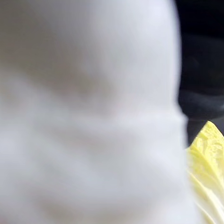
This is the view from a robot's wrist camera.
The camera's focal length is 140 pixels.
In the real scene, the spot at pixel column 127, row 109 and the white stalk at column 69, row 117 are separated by 20 millimetres, point to point.
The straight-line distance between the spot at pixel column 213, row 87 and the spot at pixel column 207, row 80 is 4 millimetres.
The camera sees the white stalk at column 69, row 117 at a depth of 51 millimetres.
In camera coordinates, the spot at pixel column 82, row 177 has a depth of 50 millimetres.
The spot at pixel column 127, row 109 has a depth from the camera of 50 millimetres.
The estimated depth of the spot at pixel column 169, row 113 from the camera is 55 millimetres.
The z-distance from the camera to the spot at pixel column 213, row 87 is 50 millimetres.
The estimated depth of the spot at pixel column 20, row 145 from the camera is 51 millimetres.
